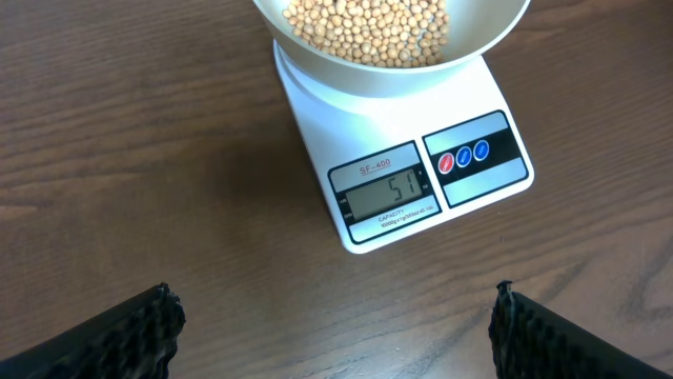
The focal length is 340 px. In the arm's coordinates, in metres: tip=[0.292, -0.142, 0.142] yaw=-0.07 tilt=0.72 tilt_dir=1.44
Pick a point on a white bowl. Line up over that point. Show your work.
White bowl: pixel (485, 19)
Going straight down, the gripper lands at: (326, 293)
Offset right in the image ~ 0.096 m
Offset up in the image ~ 0.167 m
Image right, in the arm's axes = (cos(yaw), sin(yaw)) = (cos(-0.07), sin(-0.07)) = (0.998, -0.070)
Image up, in the arm's axes = (-sin(yaw), cos(yaw)) = (0.070, 0.998)
Move = offset right * image right + offset up * image up = 0.096 * (0.998, -0.070) + 0.167 * (0.070, 0.998) = (0.107, 0.160) m
Goal = tip + move = (0.292, -0.142) + (0.107, 0.160) = (0.399, 0.018) m
Distance to move = sqrt(0.107**2 + 0.160**2) = 0.192 m
Already lined up (within 0.02 m)? 0.192 >= 0.02, so no
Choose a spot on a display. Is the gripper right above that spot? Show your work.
Display: pixel (393, 190)
Going straight down, the gripper lands at: (326, 293)
Offset right in the image ~ 0.046 m
Offset up in the image ~ 0.070 m
Image right, in the arm's axes = (cos(yaw), sin(yaw)) = (cos(-0.07), sin(-0.07)) = (0.998, -0.070)
Image up, in the arm's axes = (-sin(yaw), cos(yaw)) = (0.070, 0.998)
Move = offset right * image right + offset up * image up = 0.046 * (0.998, -0.070) + 0.070 * (0.070, 0.998) = (0.051, 0.067) m
Goal = tip + move = (0.292, -0.142) + (0.051, 0.067) = (0.343, -0.075) m
Distance to move = sqrt(0.051**2 + 0.067**2) = 0.084 m
Lined up (within 0.02 m)? 0.084 >= 0.02, so no
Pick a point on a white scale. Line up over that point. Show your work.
White scale: pixel (419, 156)
Going straight down, the gripper lands at: (326, 293)
Offset right in the image ~ 0.065 m
Offset up in the image ~ 0.095 m
Image right, in the arm's axes = (cos(yaw), sin(yaw)) = (cos(-0.07), sin(-0.07)) = (0.998, -0.070)
Image up, in the arm's axes = (-sin(yaw), cos(yaw)) = (0.070, 0.998)
Move = offset right * image right + offset up * image up = 0.065 * (0.998, -0.070) + 0.095 * (0.070, 0.998) = (0.072, 0.090) m
Goal = tip + move = (0.292, -0.142) + (0.072, 0.090) = (0.364, -0.052) m
Distance to move = sqrt(0.072**2 + 0.090**2) = 0.115 m
Already lined up (within 0.02 m)? 0.115 >= 0.02, so no
